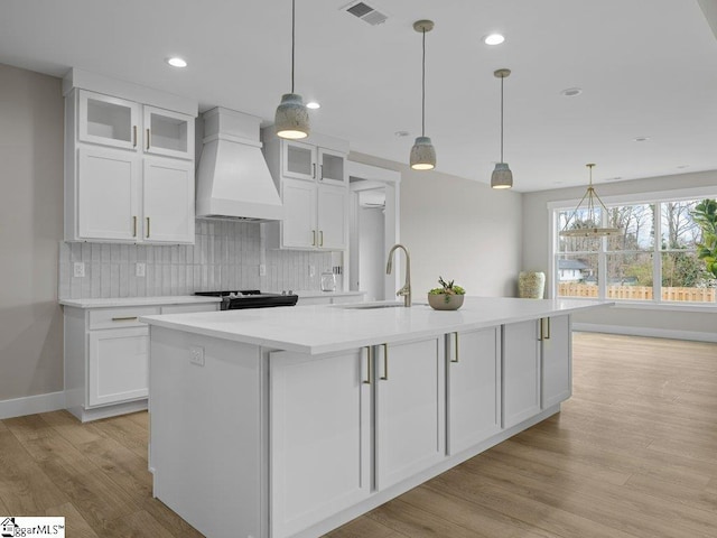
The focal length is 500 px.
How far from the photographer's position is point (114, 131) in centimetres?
416

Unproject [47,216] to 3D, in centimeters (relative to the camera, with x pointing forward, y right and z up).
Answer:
(386, -239, 40)

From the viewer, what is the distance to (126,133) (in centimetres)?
406

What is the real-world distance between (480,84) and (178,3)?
91.1 inches

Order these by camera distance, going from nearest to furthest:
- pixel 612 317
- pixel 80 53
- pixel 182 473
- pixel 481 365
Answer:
pixel 182 473
pixel 481 365
pixel 80 53
pixel 612 317

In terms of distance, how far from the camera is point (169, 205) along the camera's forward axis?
13.9 ft

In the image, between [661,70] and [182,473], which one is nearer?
[182,473]

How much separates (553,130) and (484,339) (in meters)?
3.40

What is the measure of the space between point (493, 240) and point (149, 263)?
6160 millimetres

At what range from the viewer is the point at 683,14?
2.93 m

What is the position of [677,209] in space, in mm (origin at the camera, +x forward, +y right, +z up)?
(7980, 5073, 954)

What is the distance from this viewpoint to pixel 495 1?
280cm

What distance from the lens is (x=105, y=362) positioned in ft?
12.0

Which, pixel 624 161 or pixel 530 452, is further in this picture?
pixel 624 161

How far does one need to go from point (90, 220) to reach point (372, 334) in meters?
2.87

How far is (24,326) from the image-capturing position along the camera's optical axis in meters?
3.76

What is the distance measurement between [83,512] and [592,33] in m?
3.85

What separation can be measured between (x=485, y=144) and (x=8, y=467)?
532 centimetres

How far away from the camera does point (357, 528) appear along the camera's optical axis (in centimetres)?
212

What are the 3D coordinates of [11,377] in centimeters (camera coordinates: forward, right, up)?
(371, -256, -80)

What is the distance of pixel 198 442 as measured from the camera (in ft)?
6.86

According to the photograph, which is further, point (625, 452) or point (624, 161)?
point (624, 161)

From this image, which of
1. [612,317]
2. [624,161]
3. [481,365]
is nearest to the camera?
[481,365]
